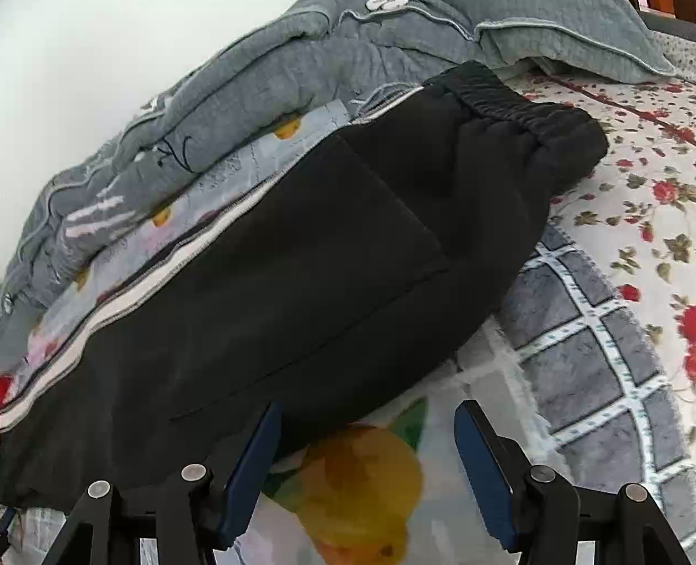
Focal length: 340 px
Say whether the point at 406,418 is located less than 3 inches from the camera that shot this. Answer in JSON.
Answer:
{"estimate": false}
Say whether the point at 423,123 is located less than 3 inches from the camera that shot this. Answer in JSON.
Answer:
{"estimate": false}
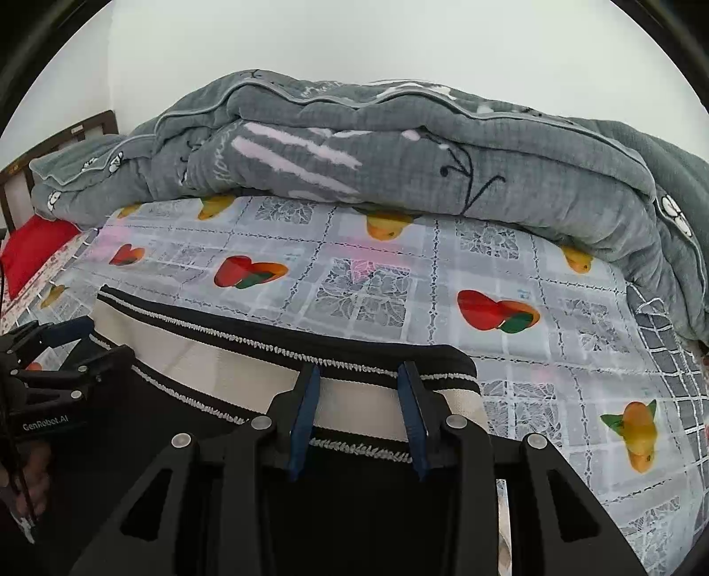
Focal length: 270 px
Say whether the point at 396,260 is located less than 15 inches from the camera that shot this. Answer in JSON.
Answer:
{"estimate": true}
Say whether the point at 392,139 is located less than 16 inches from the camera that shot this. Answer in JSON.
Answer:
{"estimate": true}
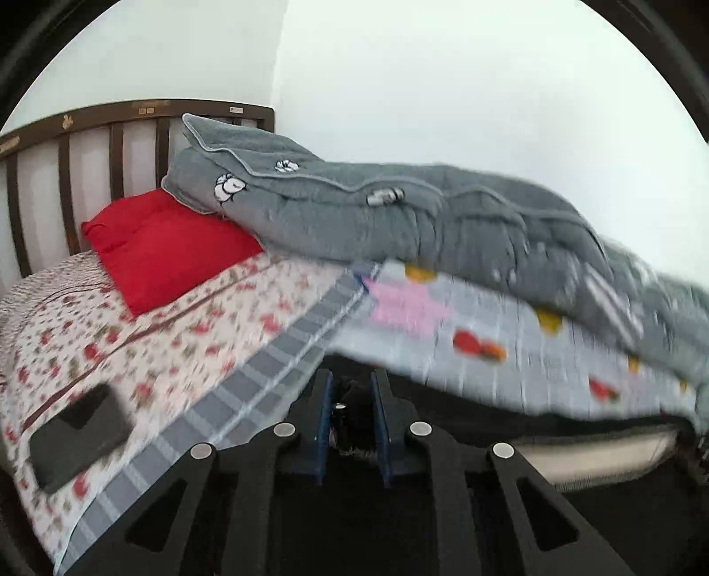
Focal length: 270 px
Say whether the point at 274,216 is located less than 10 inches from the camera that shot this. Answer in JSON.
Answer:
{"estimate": false}
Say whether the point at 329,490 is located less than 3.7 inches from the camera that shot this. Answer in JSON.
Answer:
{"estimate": false}
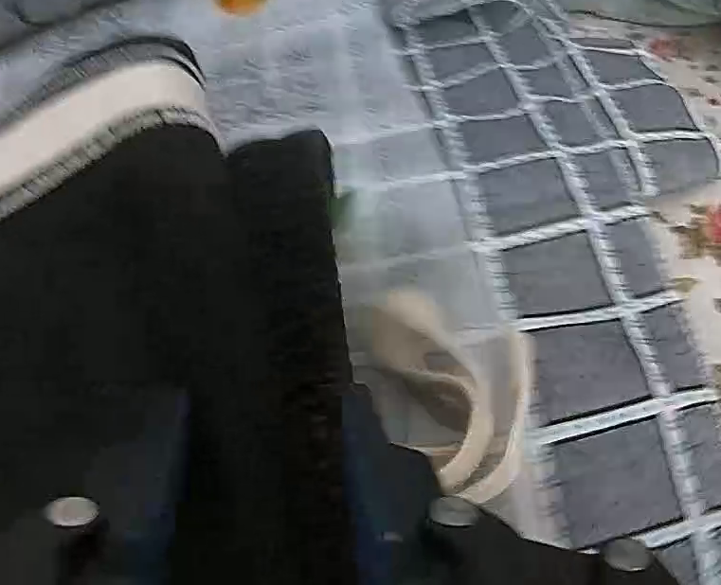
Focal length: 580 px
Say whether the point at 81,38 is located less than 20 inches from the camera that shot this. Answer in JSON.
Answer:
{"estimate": true}
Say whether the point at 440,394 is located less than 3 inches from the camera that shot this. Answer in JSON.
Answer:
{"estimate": false}
